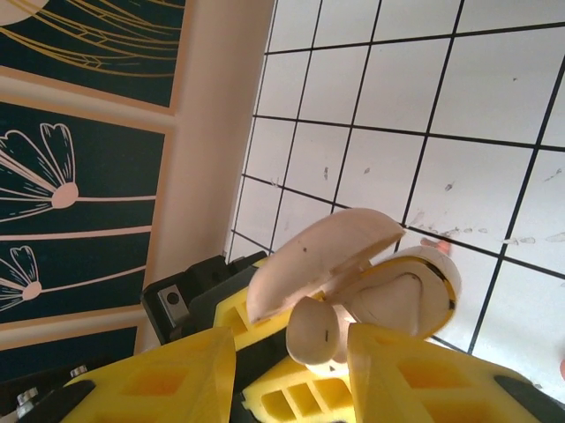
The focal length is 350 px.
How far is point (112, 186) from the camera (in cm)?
54.2
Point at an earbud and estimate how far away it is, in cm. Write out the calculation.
Location: (313, 330)
Edge pixels: (313, 299), (313, 365)
Size in pixels = 365 - 299 = 66 px
True size ≈ 1.7 cm
Depth = focal length × true size / size in pixels = 350 × 1.7 / 66 = 9.0 cm
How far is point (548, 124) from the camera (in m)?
0.290
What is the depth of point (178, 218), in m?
0.629
